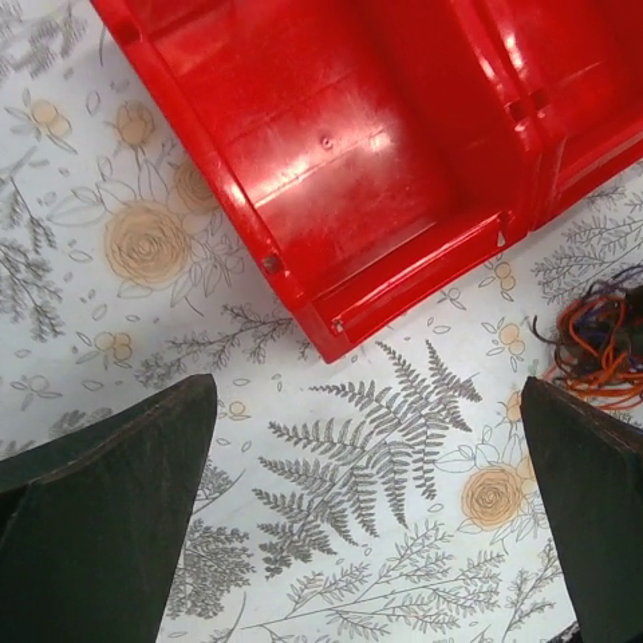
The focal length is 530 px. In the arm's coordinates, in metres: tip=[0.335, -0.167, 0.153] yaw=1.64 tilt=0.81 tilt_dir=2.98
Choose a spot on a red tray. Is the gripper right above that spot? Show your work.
Red tray: at (379, 144)
Going straight down, the gripper lands at: (325, 349)
Offset right in the image ≈ 0.034 m
Offset up in the image ≈ 0.100 m
Image right, in the arm's axes = (cos(yaw), sin(yaw)) = (cos(1.64), sin(1.64)) = (-0.069, 0.998)
Image up, in the arm's axes = (-sin(yaw), cos(yaw)) = (-0.998, -0.069)
Move = offset right · image right + offset up · image up = 0.034 · (-0.069, 0.998) + 0.100 · (-0.998, -0.069) = (-0.102, 0.027) m
New position = tip + move = (0.335, -0.167) + (-0.102, 0.027) = (0.233, -0.140) m
Length of the move = √((-0.102)² + 0.027²) = 0.106 m
Lined up (within 0.02 m)? 0.106 ≥ 0.02, so no
